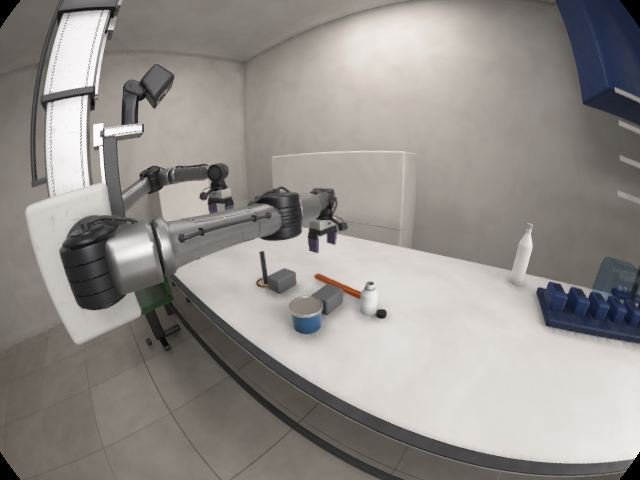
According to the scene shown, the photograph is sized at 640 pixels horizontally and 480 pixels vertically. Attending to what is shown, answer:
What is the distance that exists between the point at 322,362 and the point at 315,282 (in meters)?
0.423

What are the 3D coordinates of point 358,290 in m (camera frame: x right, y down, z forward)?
(0.147, 0.193, 0.863)

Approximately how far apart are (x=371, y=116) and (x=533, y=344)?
2187mm

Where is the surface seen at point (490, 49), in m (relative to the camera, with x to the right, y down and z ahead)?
(1.437, -1.605, 1.083)

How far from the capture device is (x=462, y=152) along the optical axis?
1.601 m

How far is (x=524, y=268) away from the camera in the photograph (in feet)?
2.378

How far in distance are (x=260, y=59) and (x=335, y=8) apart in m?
1.473

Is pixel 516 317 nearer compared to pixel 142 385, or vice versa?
pixel 516 317

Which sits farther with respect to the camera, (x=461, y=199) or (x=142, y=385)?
(x=461, y=199)

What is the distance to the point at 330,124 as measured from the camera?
230.0 cm

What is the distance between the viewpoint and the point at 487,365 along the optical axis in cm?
43.7

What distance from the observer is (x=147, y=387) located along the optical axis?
1.089m

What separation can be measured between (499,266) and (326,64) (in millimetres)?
2719

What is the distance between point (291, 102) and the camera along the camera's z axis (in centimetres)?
251.4

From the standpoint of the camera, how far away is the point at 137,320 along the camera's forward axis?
69.98 inches

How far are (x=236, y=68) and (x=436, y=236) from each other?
3.638 m

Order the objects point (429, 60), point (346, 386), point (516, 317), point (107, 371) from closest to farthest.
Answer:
point (346, 386) < point (516, 317) < point (107, 371) < point (429, 60)

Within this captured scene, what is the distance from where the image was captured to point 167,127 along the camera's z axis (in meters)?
2.255

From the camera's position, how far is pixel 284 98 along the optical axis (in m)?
2.558

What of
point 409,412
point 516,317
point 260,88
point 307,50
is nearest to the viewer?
point 409,412

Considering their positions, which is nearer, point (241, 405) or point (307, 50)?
point (241, 405)

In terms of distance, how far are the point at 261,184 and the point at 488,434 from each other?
3.459 m

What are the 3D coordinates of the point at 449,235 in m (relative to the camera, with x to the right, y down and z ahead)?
(1.180, -0.041, 1.882)
